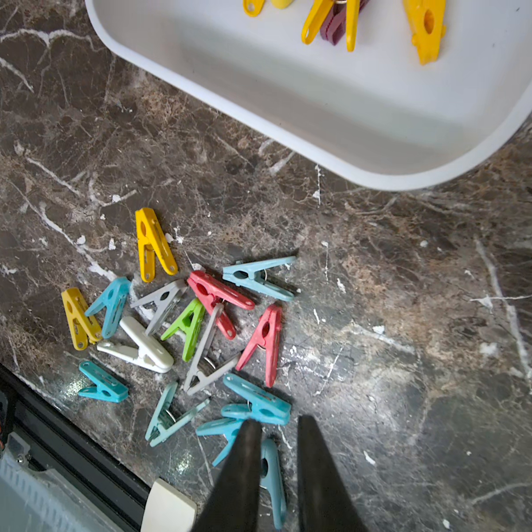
Would the centre of the photo get closer to the orange-yellow clothespin at [425, 34] if the orange-yellow clothespin at [425, 34] were nudged slightly rightward? -> no
Splitting the image down the middle and listing items per half, on which half's list, left or right, does the orange-yellow clothespin at [425, 34] not appear? -> left
Turn the image a quarter turn anticlockwise: which of the yellow clothespin at [85, 327] or the orange-yellow clothespin at [425, 34] is then nearer the right-hand edge? -> the yellow clothespin
Suppose you stand behind the camera facing the same way. Which shoulder, left or right, is the yellow clothespin at [85, 327] farther from? -> right
Which half of a non-mirrored copy of this photo contains the yellow clothespin at [85, 327], left or right? -> left
If I tell someone to run a cable straight from the camera to one object, which needs more cable, the orange-yellow clothespin at [425, 34] or the yellow clothespin at [85, 327]? -> the yellow clothespin
